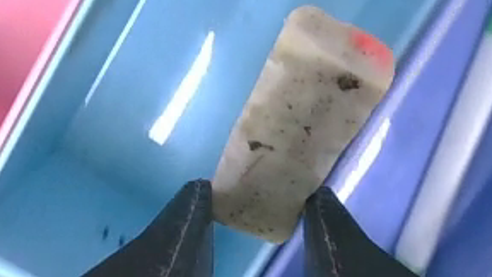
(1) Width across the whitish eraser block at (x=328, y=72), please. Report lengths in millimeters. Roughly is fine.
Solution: 20
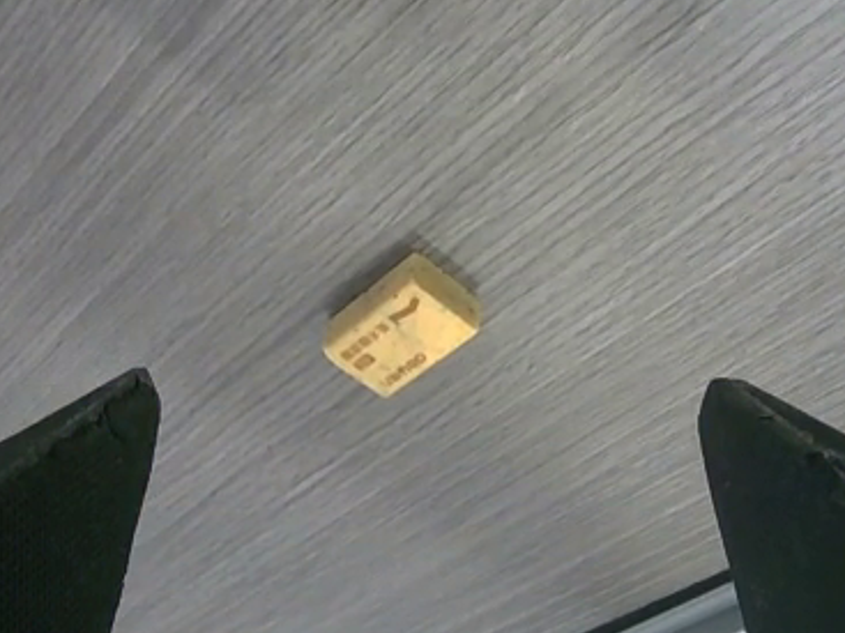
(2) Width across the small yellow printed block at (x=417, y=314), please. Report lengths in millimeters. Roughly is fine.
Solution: 23
